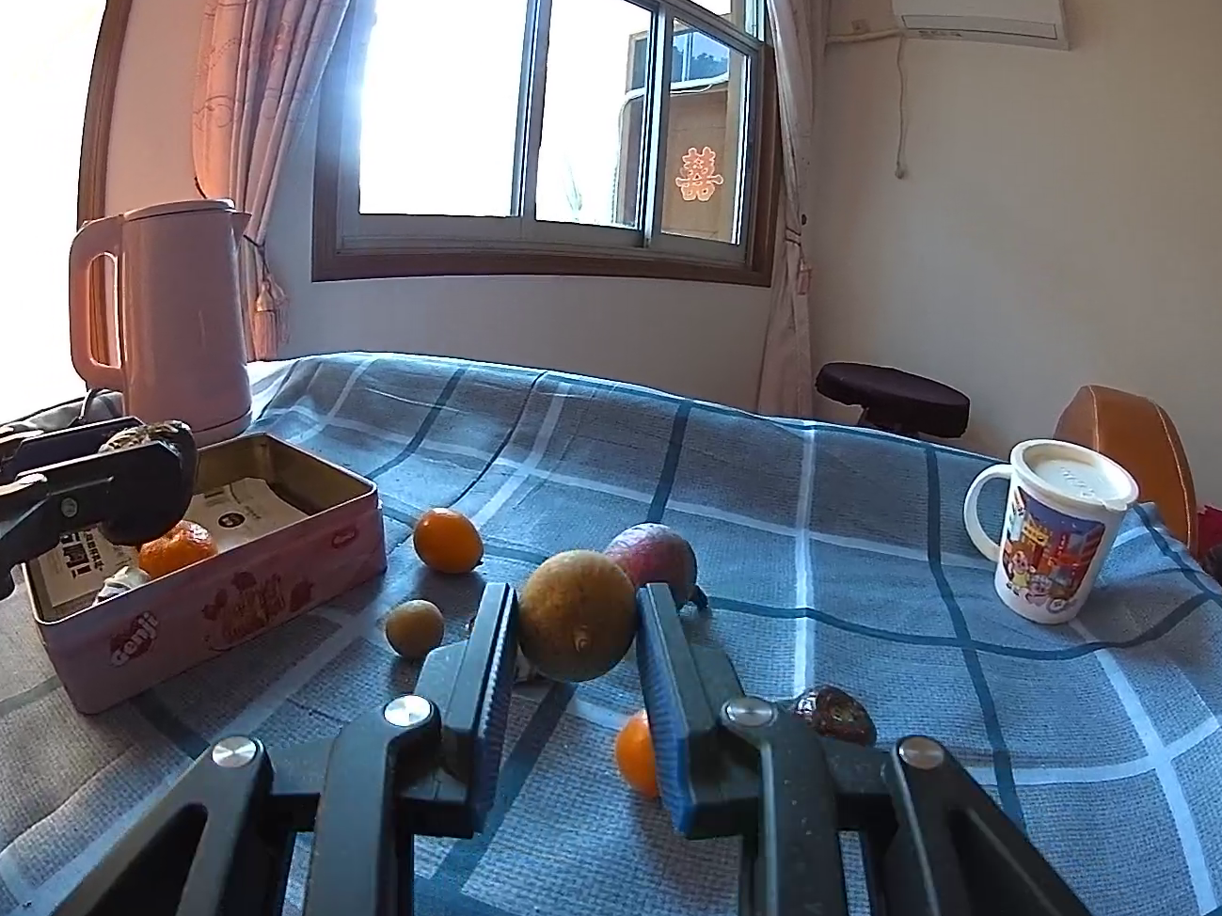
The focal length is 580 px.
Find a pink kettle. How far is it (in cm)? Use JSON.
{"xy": [175, 336], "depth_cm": 44.0}
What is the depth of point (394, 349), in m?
1.371
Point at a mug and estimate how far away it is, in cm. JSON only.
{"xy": [1042, 544], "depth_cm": 26.4}
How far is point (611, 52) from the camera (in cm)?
160.4
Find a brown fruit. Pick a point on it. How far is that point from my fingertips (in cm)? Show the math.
Where the fingertips would meet: pixel (575, 610), depth: about 12.9 cm
Brown fruit: pixel (577, 608), depth: about 11.0 cm
Forward = object depth - fingertip depth = 11.0 - 12.9 = -1.9 cm
Right of the fingertips: about 0.0 cm
Down from the fingertips: about -0.6 cm
Distance = sqrt(forward^2 + right^2 + down^2) = sqrt((-1.9)^2 + 0.0^2 + (-0.6)^2) = 2.0 cm
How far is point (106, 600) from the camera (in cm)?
17.8
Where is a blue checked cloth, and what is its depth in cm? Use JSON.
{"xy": [797, 523], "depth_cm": 39.4}
